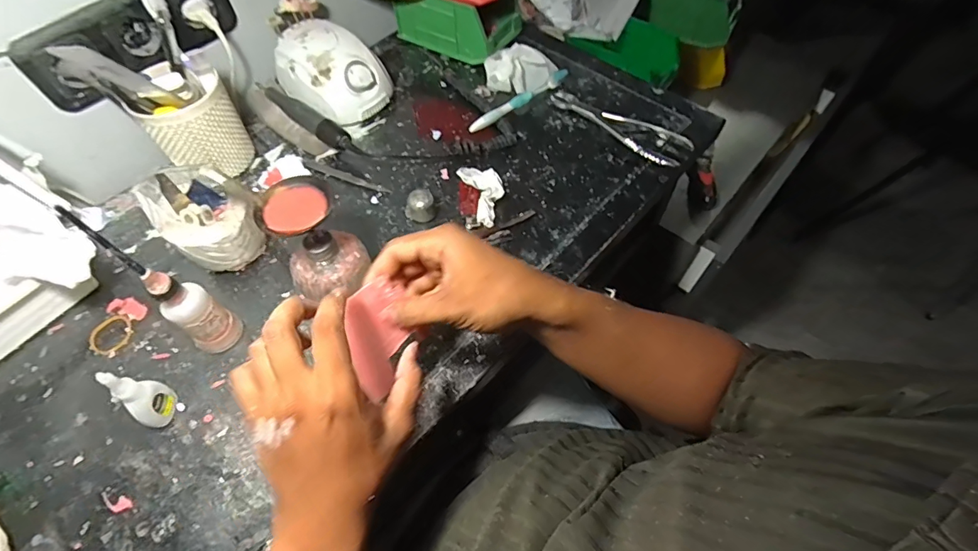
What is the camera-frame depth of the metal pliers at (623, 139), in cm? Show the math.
Edges: (557, 91), (683, 142)
True size parallel to the image plane ≈ 17.8 cm
Apparent size = √((683 - 557)² + (142 - 91)²) = 136 px
Focal length ≈ 460 px
Distance = focal length × true size / apparent size = 460 × 17.8 / 136 = 60.2 cm
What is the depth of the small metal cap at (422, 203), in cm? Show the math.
Edges: (421, 188), (421, 223)
True size parallel to the image plane ≈ 4.0 cm
Apparent size = 223 - 188 = 35 px
Distance = focal length × true size / apparent size = 460 × 4.0 / 35 = 52.6 cm
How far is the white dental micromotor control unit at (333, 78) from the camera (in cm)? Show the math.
Edges: (277, 39), (389, 103)
True size parallel to the image plane ≈ 17.3 cm
Apparent size = √((389 - 277)² + (103 - 39)²) = 129 px
Distance = focal length × true size / apparent size = 460 × 17.3 / 129 = 61.7 cm
